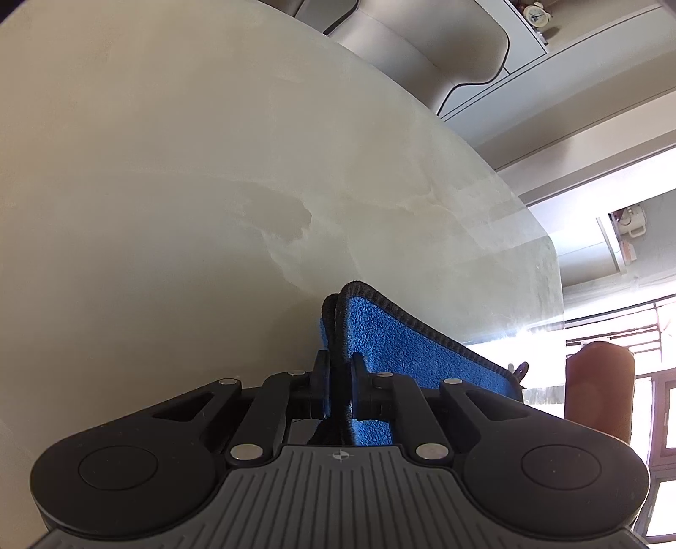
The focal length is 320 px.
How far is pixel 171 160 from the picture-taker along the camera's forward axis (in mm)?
151

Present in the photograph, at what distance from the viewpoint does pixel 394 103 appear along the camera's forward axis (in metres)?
0.293

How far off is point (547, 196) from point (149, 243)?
1302 mm

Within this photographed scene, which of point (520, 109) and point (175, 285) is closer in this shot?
point (175, 285)

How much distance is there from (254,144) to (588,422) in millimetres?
984

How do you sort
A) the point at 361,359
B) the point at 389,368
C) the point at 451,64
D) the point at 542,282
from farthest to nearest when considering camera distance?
1. the point at 451,64
2. the point at 542,282
3. the point at 389,368
4. the point at 361,359

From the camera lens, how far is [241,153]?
17.8cm

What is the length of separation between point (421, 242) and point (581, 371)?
2.624ft

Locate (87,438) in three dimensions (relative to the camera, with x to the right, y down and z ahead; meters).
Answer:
(-0.061, 0.037, 0.051)

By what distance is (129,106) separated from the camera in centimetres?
13.9

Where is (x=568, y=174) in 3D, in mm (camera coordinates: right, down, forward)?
(887, -430, 932)

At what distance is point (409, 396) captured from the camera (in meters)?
0.088

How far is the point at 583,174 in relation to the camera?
0.868 metres

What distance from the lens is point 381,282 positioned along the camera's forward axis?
219 mm

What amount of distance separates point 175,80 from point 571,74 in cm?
123.7

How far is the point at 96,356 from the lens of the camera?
0.111m

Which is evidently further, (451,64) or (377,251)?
(451,64)

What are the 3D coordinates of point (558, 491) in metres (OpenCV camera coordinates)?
(0.041, 0.039, 0.039)

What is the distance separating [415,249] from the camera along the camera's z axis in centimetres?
25.0

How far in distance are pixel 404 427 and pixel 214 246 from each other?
132 mm

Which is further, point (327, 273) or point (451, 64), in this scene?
point (451, 64)

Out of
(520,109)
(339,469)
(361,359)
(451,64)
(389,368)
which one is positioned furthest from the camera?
(520,109)

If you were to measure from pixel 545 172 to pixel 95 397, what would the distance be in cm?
142.3
